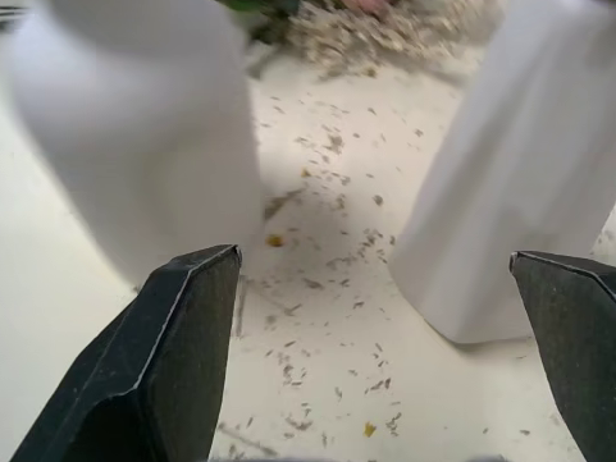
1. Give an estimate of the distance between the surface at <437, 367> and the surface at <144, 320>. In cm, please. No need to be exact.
17 cm
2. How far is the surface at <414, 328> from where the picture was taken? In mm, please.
225 mm
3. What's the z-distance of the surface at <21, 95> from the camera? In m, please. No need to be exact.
0.15 m
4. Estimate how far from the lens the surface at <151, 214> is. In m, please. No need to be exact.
0.17 m
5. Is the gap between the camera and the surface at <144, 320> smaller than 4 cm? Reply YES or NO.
NO
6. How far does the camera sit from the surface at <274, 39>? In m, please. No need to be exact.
0.33 m
